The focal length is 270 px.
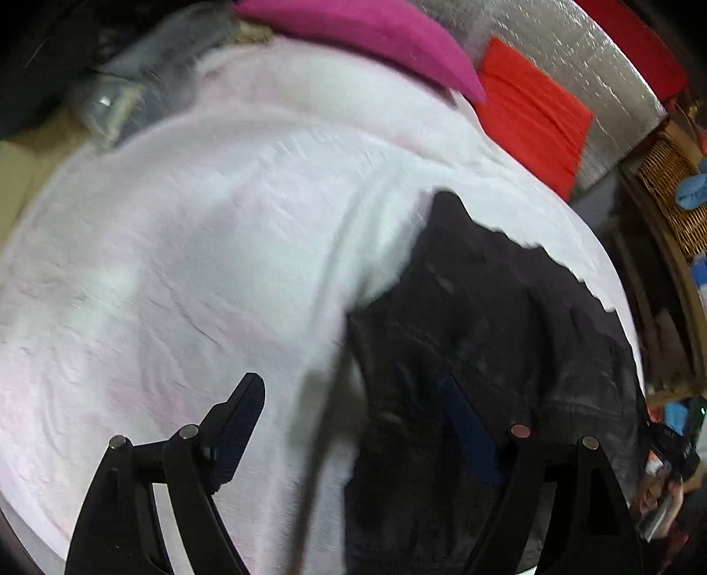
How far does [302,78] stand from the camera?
1.022ft

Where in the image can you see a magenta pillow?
(376, 35)

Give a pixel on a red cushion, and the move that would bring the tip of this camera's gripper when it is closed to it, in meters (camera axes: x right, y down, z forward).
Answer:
(530,110), offset (0.500, -0.576, 0.355)

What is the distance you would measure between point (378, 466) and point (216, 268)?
177mm

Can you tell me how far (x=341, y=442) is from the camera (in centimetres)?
15.8

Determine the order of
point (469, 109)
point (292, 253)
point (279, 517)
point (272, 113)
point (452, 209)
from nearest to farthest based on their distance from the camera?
point (279, 517) < point (292, 253) < point (452, 209) < point (272, 113) < point (469, 109)

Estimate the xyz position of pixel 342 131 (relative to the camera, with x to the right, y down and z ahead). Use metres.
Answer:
(-0.013, -0.244, 0.326)

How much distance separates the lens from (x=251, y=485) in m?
0.136

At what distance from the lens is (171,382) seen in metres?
0.149

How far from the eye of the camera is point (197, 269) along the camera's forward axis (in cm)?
18.4

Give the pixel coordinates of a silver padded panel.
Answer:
(609, 79)

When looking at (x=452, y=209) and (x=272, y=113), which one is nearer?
(x=452, y=209)

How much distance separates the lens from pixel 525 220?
37.0 centimetres

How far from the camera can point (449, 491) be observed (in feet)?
0.404

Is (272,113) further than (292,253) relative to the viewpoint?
Yes

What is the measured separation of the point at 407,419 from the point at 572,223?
2.328 feet

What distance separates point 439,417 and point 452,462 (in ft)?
0.099

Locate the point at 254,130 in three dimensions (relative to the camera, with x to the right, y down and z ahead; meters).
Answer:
(-0.123, -0.220, 0.275)

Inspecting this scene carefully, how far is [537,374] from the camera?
0.174m

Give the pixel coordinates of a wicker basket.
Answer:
[671,194]

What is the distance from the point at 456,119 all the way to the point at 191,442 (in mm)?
521

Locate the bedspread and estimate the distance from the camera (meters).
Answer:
(199, 247), 0.191 meters
